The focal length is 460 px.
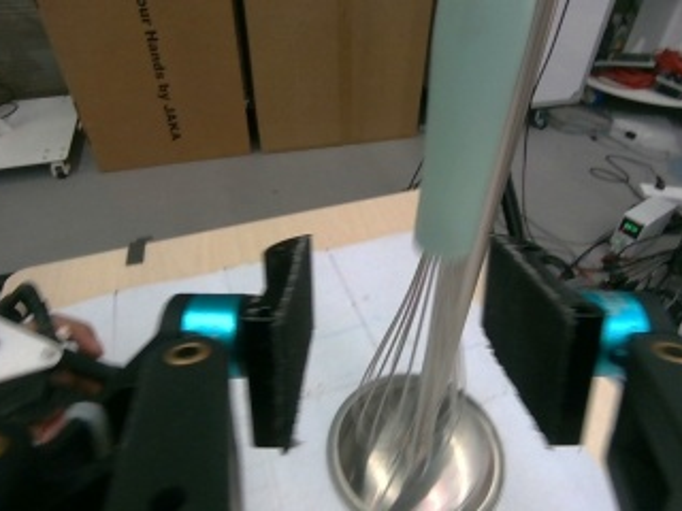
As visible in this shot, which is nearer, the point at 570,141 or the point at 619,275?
the point at 619,275

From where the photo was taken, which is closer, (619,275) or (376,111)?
(619,275)

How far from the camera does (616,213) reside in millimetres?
1688

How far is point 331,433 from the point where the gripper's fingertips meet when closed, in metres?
0.317

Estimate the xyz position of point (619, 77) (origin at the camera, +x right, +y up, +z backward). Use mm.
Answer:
(1394, 892, -2270)

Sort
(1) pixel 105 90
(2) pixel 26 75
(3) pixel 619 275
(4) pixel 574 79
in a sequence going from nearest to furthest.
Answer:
1. (3) pixel 619 275
2. (1) pixel 105 90
3. (4) pixel 574 79
4. (2) pixel 26 75

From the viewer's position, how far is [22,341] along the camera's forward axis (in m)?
0.239

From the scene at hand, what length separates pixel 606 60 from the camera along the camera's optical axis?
228.7 centimetres

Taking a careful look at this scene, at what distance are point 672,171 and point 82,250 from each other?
229.9 centimetres

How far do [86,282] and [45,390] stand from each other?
0.331 meters

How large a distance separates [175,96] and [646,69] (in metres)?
2.201

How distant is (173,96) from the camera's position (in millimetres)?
1748

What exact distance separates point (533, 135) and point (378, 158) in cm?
78.1

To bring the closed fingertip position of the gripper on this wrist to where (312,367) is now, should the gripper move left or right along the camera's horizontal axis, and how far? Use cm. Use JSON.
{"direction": "left", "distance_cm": 3.9}

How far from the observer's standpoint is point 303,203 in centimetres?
172.2

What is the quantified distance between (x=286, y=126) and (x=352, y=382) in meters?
1.653

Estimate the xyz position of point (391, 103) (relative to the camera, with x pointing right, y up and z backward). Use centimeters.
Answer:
(21.8, 66.0, -199.7)

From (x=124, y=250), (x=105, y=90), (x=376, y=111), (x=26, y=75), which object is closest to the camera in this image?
(x=124, y=250)

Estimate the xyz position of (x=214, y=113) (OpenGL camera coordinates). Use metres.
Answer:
(-0.499, 0.559, -1.833)

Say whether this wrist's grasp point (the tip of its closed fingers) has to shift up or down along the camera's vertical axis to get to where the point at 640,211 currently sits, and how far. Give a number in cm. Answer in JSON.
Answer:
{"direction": "up", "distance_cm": 14.8}

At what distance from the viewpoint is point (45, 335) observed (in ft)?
0.935

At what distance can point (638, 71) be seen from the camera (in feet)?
7.352

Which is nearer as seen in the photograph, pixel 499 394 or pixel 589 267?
pixel 499 394

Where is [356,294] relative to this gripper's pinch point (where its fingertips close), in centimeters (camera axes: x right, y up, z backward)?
(0.7, -3.6, -41.1)

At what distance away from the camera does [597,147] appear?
205.5 centimetres

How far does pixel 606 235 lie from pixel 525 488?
148.7 centimetres

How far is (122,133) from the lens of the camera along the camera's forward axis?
178.0 centimetres
